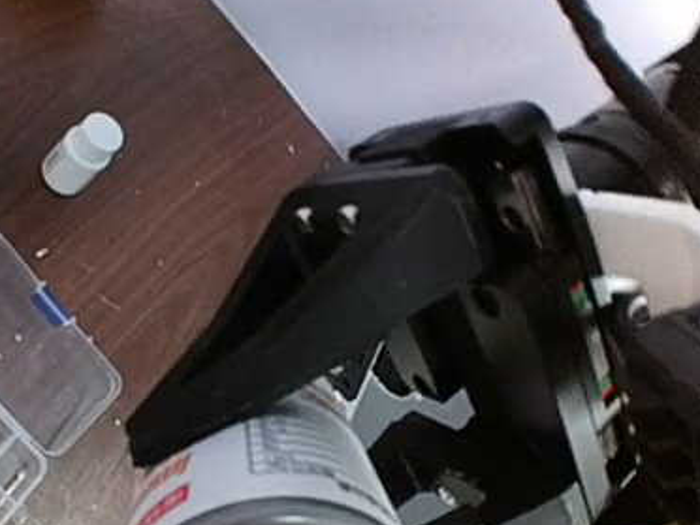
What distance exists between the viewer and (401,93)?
0.692m

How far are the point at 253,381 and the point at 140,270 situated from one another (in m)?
0.338

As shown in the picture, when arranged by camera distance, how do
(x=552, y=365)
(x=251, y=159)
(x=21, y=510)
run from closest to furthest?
(x=552, y=365) < (x=21, y=510) < (x=251, y=159)

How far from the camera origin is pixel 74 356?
356 millimetres

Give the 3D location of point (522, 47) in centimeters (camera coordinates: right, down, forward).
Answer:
(18.2, -22.4, 62.5)

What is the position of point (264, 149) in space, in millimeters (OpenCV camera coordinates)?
(-80, -107, 591)

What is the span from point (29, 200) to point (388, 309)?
34.0 centimetres

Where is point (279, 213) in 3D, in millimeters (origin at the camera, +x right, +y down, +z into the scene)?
(-17, -12, 154)

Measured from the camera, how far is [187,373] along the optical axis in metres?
0.127

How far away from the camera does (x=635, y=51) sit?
23.24 inches

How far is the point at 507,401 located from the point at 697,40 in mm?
114

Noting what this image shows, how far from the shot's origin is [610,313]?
0.133 m

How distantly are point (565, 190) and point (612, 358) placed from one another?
0.129 feet

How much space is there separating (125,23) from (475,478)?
0.502m

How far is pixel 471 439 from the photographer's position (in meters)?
0.165

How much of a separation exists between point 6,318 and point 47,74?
20.3 centimetres

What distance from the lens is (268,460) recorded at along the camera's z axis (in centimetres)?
10.0

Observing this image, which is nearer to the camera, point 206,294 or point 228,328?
point 228,328

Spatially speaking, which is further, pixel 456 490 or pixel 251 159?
pixel 251 159

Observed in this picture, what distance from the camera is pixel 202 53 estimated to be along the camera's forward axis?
57.5 centimetres

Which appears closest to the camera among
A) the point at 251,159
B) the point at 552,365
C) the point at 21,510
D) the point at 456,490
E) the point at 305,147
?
the point at 552,365

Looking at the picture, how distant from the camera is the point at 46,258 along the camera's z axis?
37.0 centimetres

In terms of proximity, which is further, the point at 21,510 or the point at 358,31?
the point at 358,31
